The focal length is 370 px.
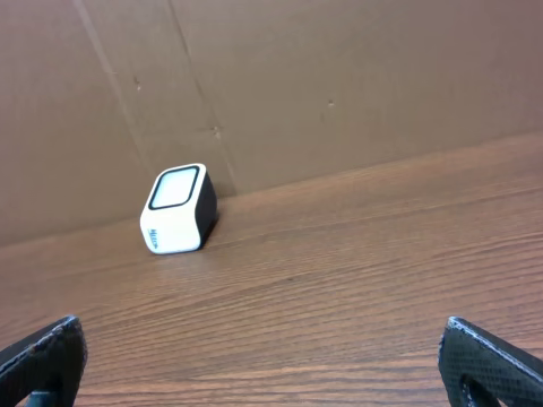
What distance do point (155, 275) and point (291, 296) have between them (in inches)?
8.17

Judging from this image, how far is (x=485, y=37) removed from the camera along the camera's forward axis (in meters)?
0.517

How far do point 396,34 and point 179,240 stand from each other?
427 mm

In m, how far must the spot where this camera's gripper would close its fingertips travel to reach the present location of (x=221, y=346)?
0.277

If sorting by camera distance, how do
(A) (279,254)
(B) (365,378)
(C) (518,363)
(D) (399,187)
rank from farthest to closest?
(D) (399,187) → (A) (279,254) → (B) (365,378) → (C) (518,363)

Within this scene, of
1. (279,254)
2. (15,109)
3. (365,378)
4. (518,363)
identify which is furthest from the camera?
(15,109)

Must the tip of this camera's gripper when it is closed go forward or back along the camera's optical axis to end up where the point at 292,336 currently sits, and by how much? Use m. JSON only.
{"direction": "forward", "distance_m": 0.242}

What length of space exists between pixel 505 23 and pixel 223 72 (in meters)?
0.403

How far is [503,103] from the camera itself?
0.555 meters

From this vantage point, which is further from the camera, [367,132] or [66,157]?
[66,157]

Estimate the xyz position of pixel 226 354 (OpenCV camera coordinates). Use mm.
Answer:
(-41, 140, 338)

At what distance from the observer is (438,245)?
0.394 m

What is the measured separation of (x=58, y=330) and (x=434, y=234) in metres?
0.401

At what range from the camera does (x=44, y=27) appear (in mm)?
566

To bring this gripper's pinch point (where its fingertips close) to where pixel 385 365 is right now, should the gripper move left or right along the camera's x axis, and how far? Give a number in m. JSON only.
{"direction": "right", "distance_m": 0.091}

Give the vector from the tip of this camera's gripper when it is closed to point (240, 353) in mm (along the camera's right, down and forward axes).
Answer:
(-25, 103, 240)

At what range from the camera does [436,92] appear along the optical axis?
0.557 m

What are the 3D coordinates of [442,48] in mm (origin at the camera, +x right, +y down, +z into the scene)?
(245, -222, 528)

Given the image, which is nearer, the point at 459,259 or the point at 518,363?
the point at 518,363

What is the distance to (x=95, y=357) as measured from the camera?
38.0cm

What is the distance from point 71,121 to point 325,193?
459 mm

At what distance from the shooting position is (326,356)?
1.008 ft

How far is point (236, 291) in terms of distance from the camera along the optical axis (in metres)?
0.415

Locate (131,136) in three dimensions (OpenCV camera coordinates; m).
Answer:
(-0.246, -0.118, 0.636)

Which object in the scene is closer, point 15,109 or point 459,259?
point 459,259

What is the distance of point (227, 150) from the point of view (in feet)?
2.072

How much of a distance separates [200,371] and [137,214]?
0.445 metres
